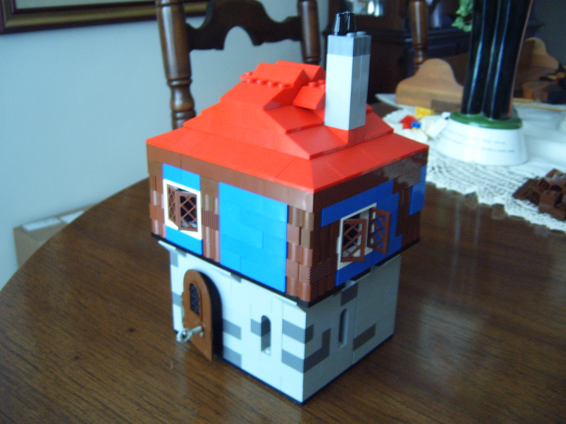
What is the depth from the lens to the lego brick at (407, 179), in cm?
35.5
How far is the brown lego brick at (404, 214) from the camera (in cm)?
35.9
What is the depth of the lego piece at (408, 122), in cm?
98.5
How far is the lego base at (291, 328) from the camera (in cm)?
39.3
